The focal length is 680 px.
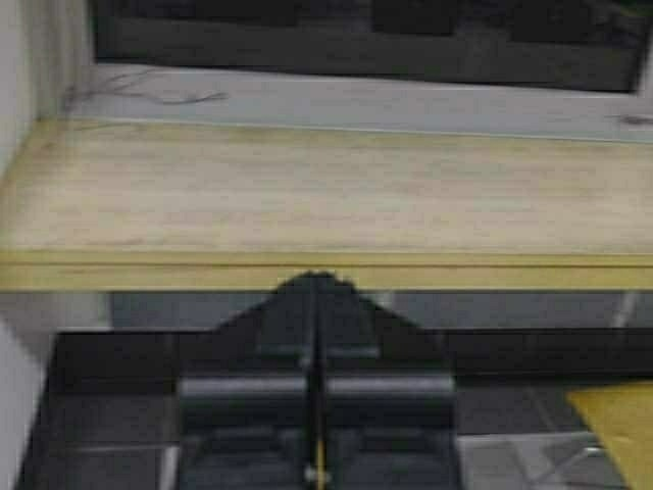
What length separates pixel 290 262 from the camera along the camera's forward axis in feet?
3.813

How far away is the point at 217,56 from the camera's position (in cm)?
154.0

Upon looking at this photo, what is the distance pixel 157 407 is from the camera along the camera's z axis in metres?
1.709

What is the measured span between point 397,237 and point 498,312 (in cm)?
71.4

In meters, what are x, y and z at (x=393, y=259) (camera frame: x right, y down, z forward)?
(0.114, -0.010, 1.189)

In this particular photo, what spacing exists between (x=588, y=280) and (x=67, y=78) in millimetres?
1186

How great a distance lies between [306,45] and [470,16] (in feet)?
1.276

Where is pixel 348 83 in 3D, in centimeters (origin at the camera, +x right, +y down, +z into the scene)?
(4.8, -43.5, 160.9)

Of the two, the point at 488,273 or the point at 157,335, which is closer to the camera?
the point at 488,273

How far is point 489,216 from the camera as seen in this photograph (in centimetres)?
131.8

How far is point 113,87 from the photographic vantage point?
157.4 cm

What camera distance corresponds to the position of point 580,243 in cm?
128.3

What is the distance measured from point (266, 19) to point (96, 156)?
0.491 meters

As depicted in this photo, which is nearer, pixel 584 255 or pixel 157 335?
pixel 584 255

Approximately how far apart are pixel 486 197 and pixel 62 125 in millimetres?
921

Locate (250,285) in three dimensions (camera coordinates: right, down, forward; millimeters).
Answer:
(-132, 34, 1144)

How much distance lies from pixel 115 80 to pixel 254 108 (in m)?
0.329

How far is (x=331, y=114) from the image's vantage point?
159.1 cm

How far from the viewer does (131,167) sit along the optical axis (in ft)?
4.389

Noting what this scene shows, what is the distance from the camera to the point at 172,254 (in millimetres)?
1128
